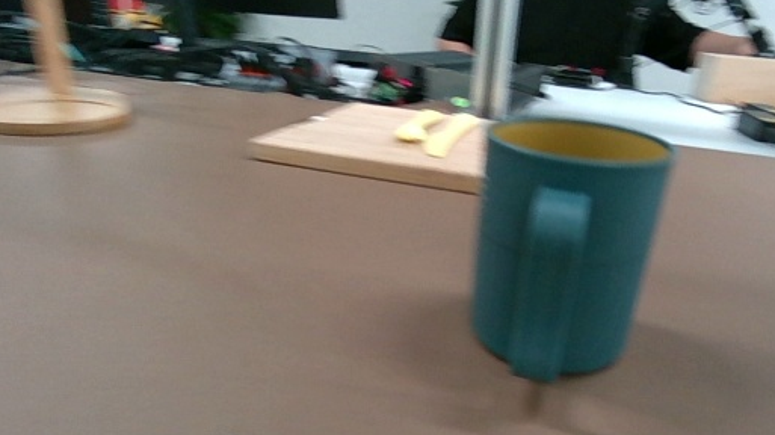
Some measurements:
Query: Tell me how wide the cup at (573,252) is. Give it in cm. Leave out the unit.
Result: 7.3
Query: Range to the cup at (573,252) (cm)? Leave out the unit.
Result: 20.7
